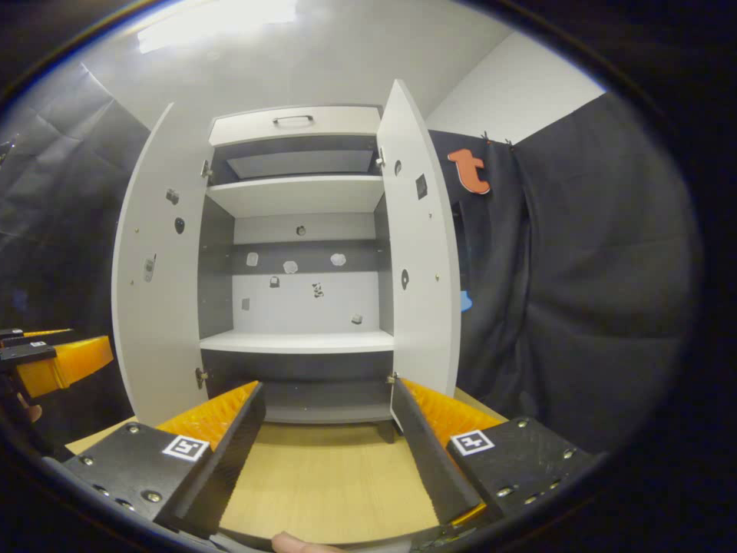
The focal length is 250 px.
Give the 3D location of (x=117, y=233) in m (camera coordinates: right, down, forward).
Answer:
(-0.351, -0.077, 0.206)

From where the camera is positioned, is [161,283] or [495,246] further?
[495,246]

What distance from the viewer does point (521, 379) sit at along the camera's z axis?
3.054ft

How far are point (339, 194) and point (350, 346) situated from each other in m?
0.47

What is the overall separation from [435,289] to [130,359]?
0.47 meters

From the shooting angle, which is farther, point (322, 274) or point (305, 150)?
point (322, 274)

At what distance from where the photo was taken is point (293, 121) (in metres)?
0.56

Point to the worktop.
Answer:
(324,477)

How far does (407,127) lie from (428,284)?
1.065ft

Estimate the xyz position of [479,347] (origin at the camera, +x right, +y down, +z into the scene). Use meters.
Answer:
(0.501, 0.343, 0.972)

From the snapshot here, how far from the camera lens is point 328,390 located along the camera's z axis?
0.70m

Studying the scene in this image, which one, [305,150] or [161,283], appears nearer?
[161,283]

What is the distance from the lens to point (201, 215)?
493mm

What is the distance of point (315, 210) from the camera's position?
80.5cm

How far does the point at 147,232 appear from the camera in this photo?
0.28 m

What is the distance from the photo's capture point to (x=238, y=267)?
2.571 feet

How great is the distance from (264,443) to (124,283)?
0.59m

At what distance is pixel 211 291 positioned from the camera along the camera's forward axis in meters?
0.58
